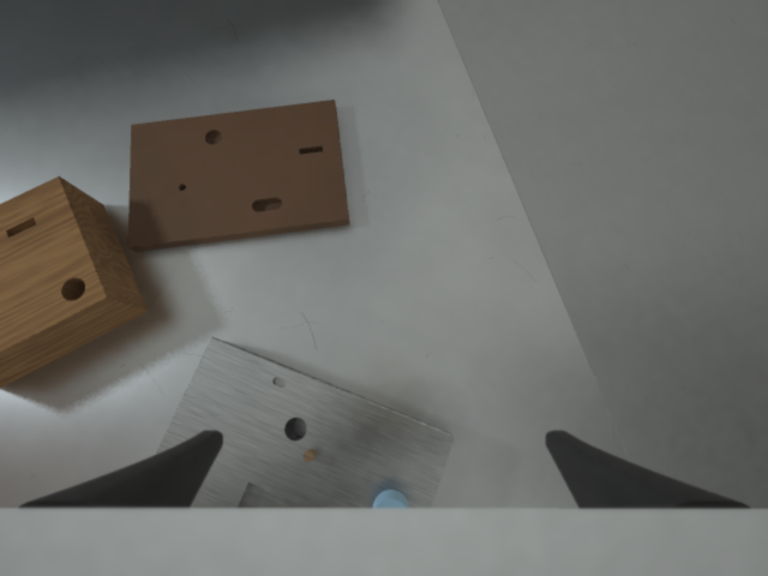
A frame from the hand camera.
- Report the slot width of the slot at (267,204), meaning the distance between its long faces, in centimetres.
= 1.2
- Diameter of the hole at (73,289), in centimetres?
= 1.8
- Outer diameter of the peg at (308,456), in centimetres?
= 0.8
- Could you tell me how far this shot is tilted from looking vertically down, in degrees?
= 14
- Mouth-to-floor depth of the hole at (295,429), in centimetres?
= 3.0
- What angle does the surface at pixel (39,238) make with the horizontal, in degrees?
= 0
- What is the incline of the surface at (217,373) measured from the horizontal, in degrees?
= 0
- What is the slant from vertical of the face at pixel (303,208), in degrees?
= 90
